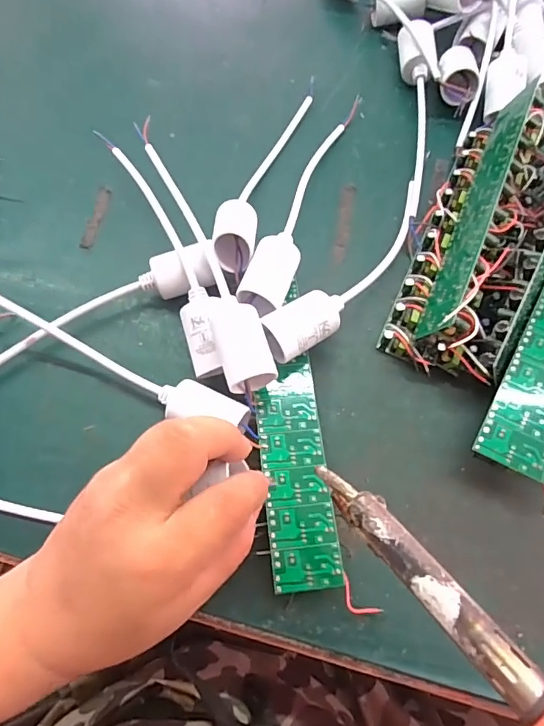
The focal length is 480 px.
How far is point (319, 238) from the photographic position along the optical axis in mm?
347

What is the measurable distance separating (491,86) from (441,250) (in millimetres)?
157

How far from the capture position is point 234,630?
0.252 metres

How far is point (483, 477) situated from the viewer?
0.278m

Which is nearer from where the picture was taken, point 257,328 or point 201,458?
point 201,458

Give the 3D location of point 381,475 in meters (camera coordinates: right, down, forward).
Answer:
(0.065, 0.066, 0.281)

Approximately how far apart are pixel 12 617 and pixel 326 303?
0.220 meters

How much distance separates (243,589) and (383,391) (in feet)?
0.463

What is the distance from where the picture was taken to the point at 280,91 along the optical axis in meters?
0.405

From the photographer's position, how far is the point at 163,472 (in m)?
0.201

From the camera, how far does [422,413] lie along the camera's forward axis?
0.295m

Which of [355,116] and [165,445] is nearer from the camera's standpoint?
[165,445]

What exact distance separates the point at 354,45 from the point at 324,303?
0.289 metres

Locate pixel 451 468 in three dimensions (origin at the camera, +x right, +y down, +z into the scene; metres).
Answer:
(0.106, 0.062, 0.282)

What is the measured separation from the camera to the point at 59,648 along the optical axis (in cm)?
20.4

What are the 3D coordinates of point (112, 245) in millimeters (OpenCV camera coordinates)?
(-115, -85, 344)

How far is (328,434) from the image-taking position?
11.26 inches

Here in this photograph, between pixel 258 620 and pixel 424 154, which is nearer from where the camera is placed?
pixel 258 620

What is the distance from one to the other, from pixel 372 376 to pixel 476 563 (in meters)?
0.119

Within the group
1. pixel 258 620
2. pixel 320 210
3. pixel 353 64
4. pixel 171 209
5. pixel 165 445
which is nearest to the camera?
pixel 165 445

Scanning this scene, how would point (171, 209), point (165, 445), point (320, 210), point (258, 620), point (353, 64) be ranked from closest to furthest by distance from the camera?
point (165, 445)
point (258, 620)
point (171, 209)
point (320, 210)
point (353, 64)

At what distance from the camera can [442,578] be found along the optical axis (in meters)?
0.162

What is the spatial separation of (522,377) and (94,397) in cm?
25.6
